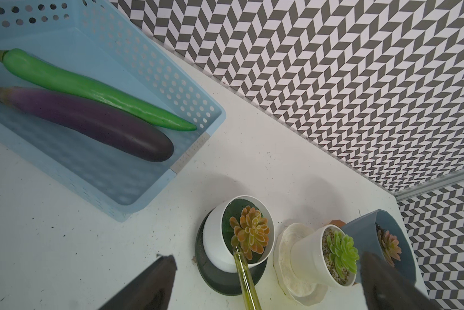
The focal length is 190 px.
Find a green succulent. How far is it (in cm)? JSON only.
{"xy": [343, 257], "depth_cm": 31.7}
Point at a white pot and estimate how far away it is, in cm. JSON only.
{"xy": [307, 262], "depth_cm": 32.8}
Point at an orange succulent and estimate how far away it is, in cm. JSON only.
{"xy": [251, 231], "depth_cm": 26.5}
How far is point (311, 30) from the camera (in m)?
0.41
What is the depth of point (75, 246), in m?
0.22
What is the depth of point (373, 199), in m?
0.70
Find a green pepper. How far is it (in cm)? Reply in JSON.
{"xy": [27, 67], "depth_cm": 24.5}
